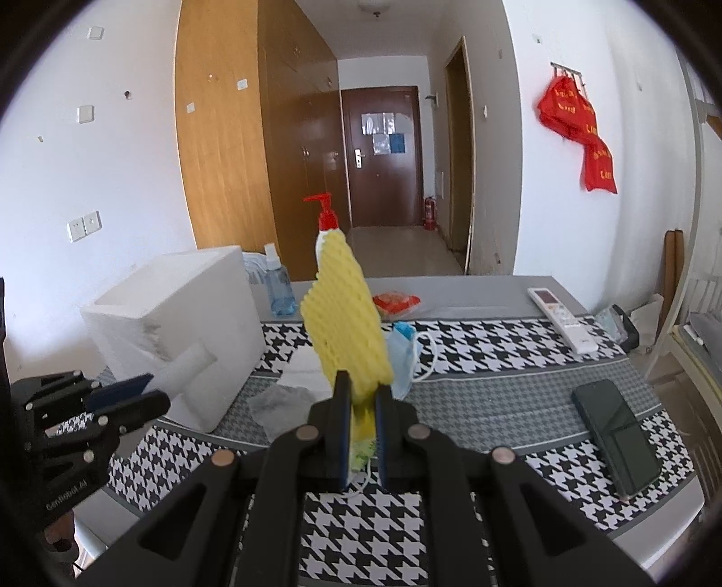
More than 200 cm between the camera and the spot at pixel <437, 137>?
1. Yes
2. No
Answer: 1
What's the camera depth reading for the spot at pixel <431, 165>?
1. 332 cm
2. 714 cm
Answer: 1
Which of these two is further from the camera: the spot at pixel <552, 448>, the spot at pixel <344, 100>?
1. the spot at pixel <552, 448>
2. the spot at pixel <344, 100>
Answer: 2
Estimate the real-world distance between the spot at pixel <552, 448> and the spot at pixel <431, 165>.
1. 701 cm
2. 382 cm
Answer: 2
